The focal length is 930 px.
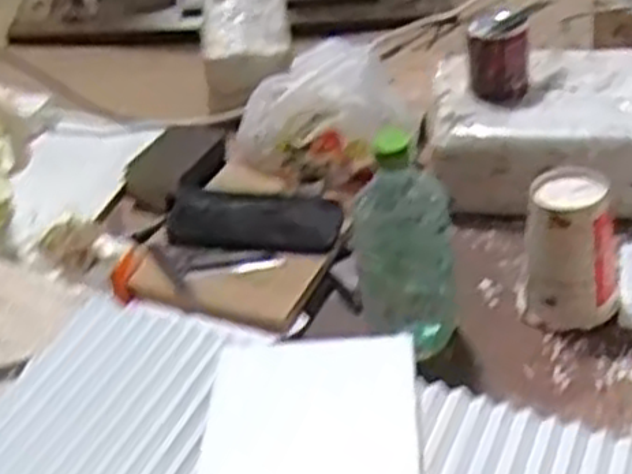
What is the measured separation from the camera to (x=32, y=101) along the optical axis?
1.12 m

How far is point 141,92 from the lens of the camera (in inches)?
53.26

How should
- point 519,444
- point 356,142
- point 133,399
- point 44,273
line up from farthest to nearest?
1. point 356,142
2. point 44,273
3. point 133,399
4. point 519,444

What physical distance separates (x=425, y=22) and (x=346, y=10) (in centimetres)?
12.4

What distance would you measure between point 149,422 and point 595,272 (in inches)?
15.23

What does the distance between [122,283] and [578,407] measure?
0.42 m

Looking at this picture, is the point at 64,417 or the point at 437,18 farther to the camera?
the point at 437,18

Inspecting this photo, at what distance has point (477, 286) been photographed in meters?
0.89

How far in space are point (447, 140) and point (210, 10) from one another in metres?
0.45

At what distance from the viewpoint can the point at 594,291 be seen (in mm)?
783

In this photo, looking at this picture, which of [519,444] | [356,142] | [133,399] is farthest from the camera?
[356,142]

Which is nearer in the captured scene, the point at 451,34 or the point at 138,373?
the point at 138,373

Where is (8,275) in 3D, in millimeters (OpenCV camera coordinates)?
(-262, 33, 798)

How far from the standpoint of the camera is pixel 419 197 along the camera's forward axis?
731mm

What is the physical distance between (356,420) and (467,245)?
38.3 centimetres

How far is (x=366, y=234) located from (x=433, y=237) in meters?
0.05

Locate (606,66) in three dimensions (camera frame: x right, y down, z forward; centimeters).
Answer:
(31.1, -18.3, 98.5)

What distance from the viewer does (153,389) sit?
2.144 feet

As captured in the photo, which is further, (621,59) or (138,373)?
(621,59)

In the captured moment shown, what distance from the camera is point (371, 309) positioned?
0.80 m

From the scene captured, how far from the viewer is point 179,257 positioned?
2.925ft

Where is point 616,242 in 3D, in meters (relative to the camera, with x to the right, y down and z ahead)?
(0.288, 0.005, 0.884)

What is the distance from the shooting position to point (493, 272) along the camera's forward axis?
88.6 centimetres
